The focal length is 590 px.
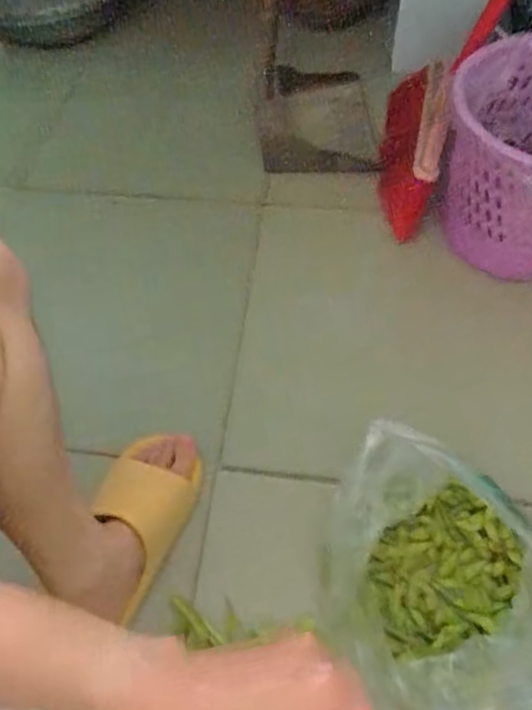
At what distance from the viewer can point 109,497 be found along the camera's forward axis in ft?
2.009

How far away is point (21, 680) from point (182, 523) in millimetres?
314

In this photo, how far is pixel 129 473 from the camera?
0.636 m

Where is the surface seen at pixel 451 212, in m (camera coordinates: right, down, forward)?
(0.245, -0.191, 0.754)

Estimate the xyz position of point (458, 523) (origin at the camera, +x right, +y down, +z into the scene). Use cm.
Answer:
(19.4, 16.4, 63.1)

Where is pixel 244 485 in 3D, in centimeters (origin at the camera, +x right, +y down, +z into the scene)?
(-2.3, 13.8, 68.1)

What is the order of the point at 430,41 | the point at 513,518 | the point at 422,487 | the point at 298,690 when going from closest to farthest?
the point at 298,690 < the point at 513,518 < the point at 422,487 < the point at 430,41

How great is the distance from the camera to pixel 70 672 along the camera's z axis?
0.323 metres

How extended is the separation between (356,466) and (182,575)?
207 millimetres

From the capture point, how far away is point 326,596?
59.4cm

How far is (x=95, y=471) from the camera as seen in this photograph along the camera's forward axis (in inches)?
27.53

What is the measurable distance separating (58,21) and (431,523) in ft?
3.499

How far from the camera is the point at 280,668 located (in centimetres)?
33.9

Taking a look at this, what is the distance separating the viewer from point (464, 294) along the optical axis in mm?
832

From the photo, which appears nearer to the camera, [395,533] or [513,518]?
[513,518]

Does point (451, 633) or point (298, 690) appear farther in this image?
point (451, 633)

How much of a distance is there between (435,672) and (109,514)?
0.324 metres

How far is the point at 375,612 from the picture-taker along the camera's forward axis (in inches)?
22.96

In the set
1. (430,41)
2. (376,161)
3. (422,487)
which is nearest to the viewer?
(422,487)

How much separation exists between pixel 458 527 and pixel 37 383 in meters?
0.437

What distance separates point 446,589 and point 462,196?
43.7 cm

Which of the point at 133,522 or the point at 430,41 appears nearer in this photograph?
the point at 133,522

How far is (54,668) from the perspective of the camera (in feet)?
1.058
